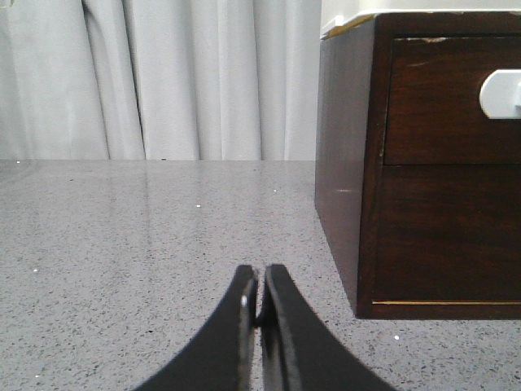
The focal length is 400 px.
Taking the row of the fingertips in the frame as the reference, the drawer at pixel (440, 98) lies above it.
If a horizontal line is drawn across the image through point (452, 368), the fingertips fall above it.
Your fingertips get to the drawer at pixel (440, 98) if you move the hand 4.5 inches right, 1.2 inches up and 6.1 inches forward.
